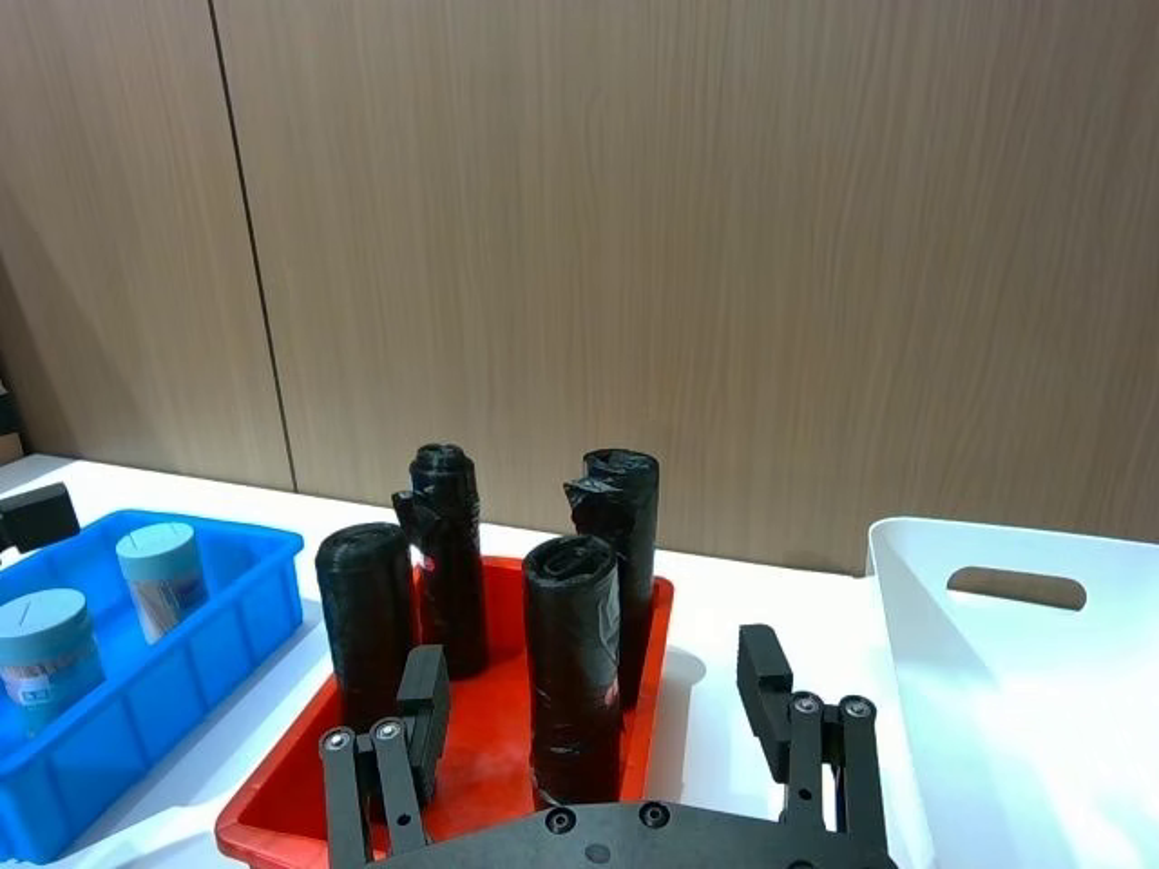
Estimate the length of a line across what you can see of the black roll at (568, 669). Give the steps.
Actual span ≈ 4.1 cm
Opposite edges: (529, 671), (616, 668)
Span in the image = √((616 - 529)² + (671 - 668)²) = 87 px
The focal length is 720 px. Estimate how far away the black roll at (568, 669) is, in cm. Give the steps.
Depth = focal length · actual span / span in the image = 720 · 4.1 / 87 = 33.9 cm
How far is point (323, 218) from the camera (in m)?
0.639
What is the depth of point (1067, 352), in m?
0.493
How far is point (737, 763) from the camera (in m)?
0.421
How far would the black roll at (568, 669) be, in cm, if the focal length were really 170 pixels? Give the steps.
Depth = focal length · actual span / span in the image = 170 · 4.1 / 87 = 8.0 cm
